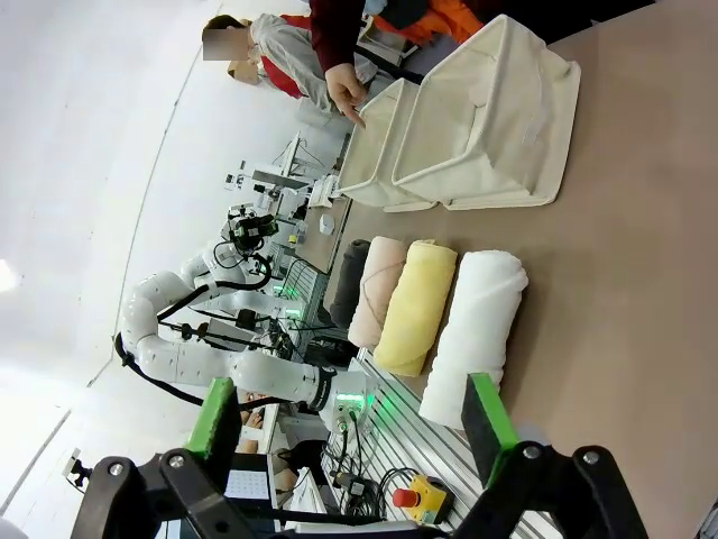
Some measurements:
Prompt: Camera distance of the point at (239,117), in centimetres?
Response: 437.1

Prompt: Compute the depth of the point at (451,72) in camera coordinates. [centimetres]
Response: 62.9

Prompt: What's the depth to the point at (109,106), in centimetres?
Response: 375.1

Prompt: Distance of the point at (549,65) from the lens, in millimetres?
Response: 451

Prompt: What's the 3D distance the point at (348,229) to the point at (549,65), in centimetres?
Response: 87.2

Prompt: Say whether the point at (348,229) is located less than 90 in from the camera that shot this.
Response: yes

